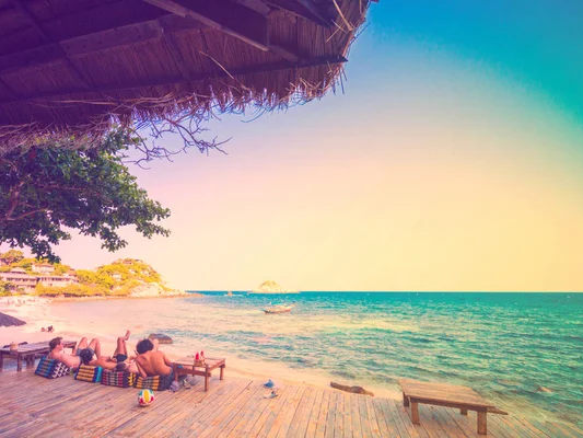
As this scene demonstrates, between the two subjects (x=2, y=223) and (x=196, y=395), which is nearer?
(x=196, y=395)

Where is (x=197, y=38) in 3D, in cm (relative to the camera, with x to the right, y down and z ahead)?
(-65, -124, 209)

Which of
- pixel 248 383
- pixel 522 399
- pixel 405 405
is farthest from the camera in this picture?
pixel 522 399

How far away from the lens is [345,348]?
18931 mm

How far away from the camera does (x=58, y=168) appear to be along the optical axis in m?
8.09

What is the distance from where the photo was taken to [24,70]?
2.31m

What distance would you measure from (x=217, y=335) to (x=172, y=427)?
2009cm

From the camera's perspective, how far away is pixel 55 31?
6.86 feet

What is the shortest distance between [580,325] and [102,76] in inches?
1992

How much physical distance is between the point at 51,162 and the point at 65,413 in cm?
597

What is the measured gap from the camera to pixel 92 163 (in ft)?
30.0

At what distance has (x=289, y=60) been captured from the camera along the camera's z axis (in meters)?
2.12

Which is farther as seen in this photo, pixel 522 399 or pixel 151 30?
pixel 522 399

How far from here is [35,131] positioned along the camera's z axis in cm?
287

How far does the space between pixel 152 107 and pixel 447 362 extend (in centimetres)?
1896

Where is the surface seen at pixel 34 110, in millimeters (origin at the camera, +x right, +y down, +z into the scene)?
(-2211, -939, 2657)

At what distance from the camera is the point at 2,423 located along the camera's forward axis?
17.2ft

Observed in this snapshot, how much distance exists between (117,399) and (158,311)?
48306 mm

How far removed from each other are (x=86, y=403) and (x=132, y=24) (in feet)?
23.7

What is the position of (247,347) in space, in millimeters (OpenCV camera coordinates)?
(-2778, 8276, 19316)

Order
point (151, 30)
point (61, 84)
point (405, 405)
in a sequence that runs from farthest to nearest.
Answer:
point (405, 405)
point (61, 84)
point (151, 30)

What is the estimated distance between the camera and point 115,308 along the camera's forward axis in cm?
5638

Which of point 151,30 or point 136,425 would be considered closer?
point 151,30
